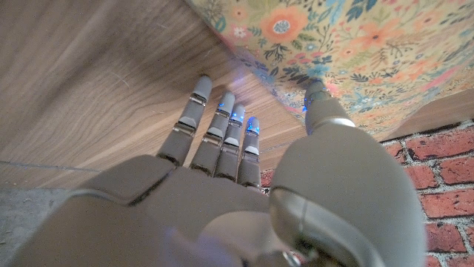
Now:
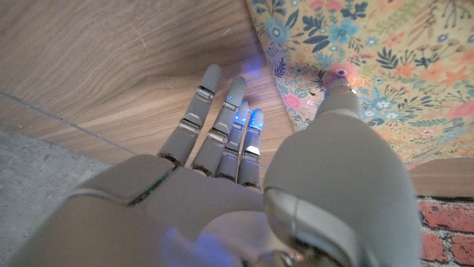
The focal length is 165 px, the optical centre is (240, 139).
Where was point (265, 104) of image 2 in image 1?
[257, 102]
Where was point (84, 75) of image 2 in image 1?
[71, 124]
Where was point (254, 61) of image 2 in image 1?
[238, 72]
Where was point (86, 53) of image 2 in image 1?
[68, 106]
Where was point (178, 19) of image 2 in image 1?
[157, 54]
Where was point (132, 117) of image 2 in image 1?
[128, 146]
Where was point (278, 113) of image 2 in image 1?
[271, 106]
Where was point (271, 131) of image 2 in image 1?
[266, 122]
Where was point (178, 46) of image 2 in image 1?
[161, 77]
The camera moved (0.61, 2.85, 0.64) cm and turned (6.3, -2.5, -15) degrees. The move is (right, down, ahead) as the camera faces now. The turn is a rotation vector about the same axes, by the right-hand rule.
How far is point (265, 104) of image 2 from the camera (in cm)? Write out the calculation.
In image 1: (257, 102)
Lens distortion: small
Without the rotation = (257, 102) rotated by (-6.3, 2.5, 15) degrees = (270, 127)
Shift in y = 127 - 104 = 23 px
Pixels from centre = 127 - 139 = -12 px
Depth = (focal length · move down - pixels from centre · move ahead) / shift = (165 · 2.85 - (-12) · 0.64) / 23 = (470.25 - (-7.68)) / 23 = 477.93 / 23 = 20.8 cm
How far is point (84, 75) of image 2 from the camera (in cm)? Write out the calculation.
In image 1: (71, 124)
Lens distortion: small, but non-square pixels can throw off triangulation
Depth ≈ 20.4 cm
